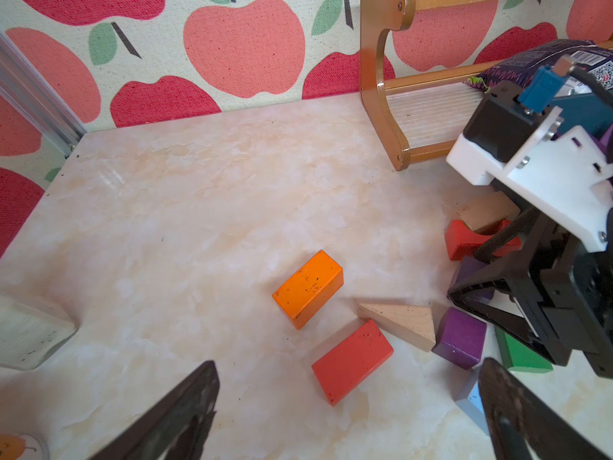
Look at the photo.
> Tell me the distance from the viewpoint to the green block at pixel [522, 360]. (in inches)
Maybe 7.6in.
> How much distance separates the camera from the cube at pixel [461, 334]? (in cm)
The cube at pixel [461, 334] sits about 19.1cm away.
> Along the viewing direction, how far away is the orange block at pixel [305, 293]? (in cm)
It's 21.7cm away.
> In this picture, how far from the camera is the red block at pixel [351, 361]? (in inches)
It's roughly 7.8in from the lens.
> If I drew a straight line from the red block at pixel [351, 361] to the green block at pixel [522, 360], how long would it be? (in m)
Somewhere around 0.129m.
